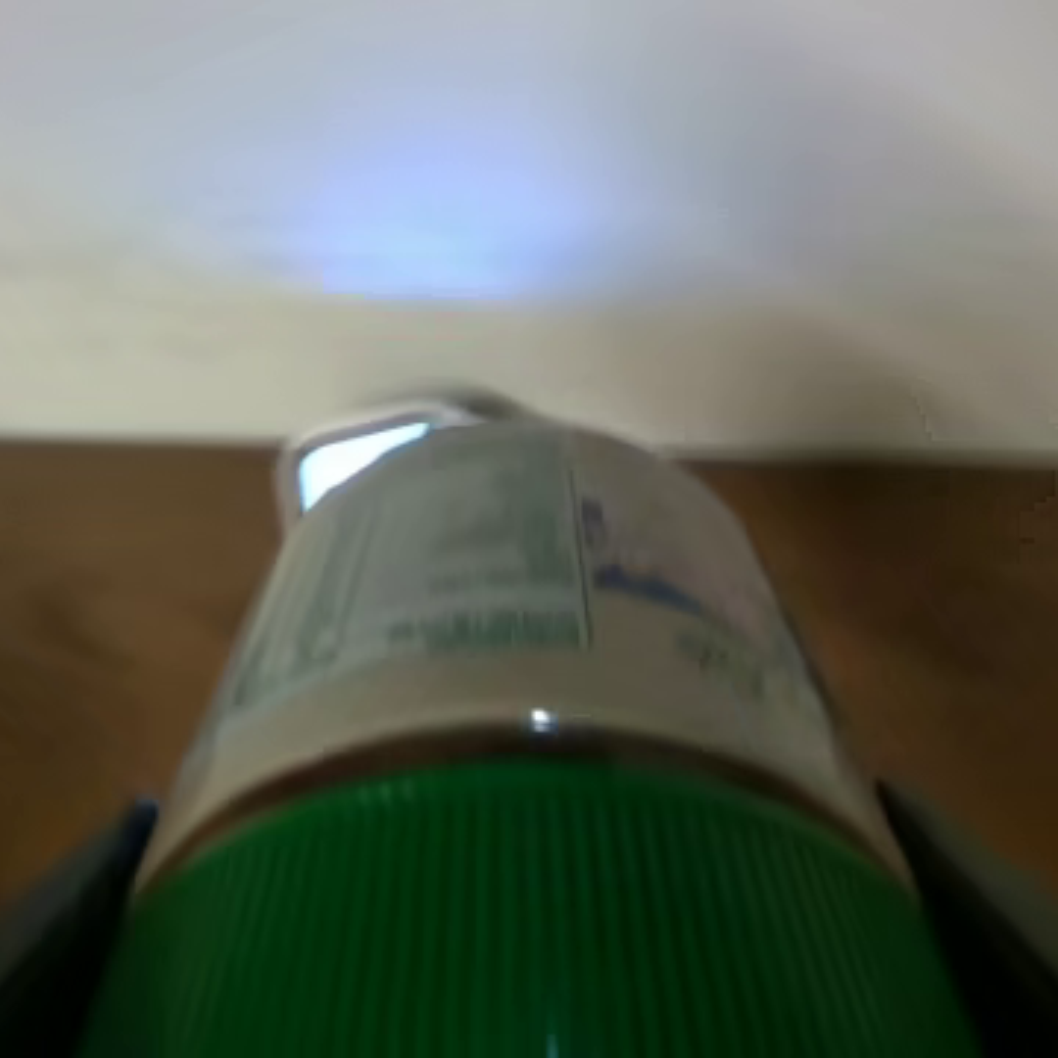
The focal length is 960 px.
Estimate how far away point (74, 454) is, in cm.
56.6
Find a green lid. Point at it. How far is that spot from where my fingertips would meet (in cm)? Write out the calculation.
Where the fingertips would meet: pixel (500, 875), depth ~ 9.5 cm
Green lid: pixel (489, 909), depth ~ 5.3 cm
Forward = object depth - fingertip depth = 5.3 - 9.5 = -4.2 cm
Right of the fingertips ~ -0.1 cm
Down from the fingertips ~ -1.3 cm
Distance = sqrt(forward**2 + right**2 + down**2) = sqrt((-4.2)**2 + (-0.1)**2 + (-1.3)**2) = 4.4 cm
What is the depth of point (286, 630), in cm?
8.0
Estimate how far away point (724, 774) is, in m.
0.064
